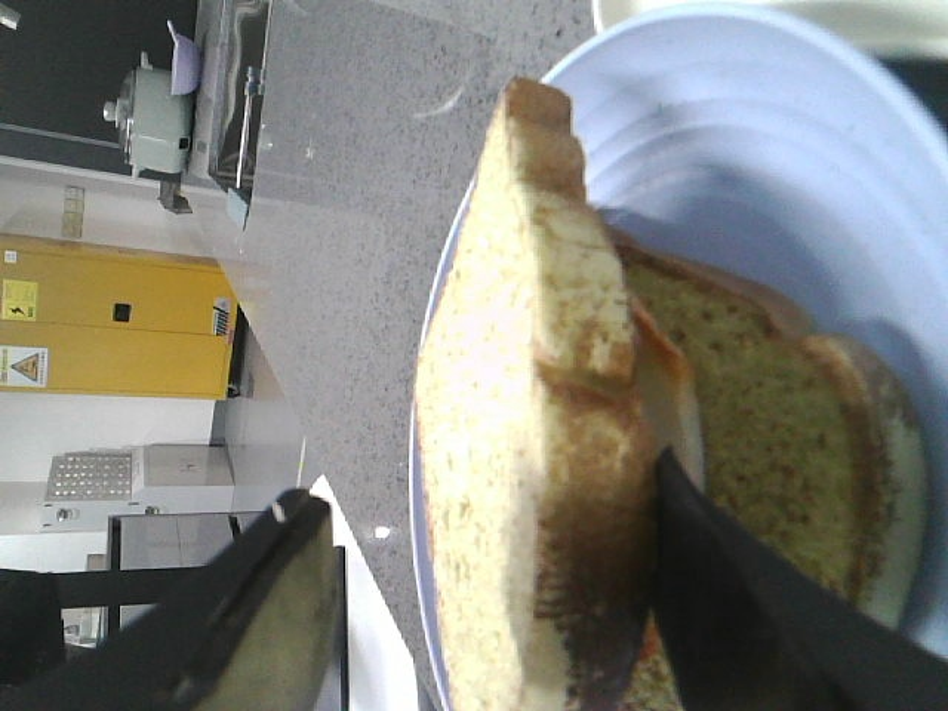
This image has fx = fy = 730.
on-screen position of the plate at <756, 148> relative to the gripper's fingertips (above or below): Above.
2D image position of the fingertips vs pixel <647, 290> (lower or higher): Lower.
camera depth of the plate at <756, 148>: 7 in.
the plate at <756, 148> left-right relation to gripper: Right.
